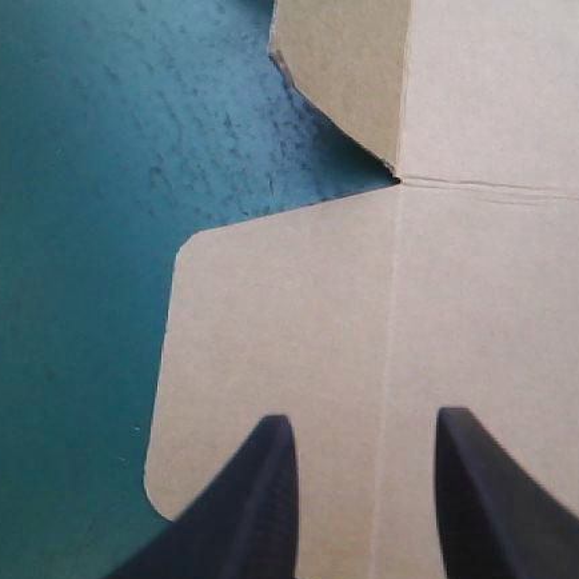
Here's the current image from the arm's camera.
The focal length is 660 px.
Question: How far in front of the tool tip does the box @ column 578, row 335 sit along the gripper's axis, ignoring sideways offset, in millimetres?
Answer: 161 mm

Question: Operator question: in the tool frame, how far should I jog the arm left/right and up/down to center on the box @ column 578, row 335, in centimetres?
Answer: right by 9.6 cm, then down by 5.0 cm

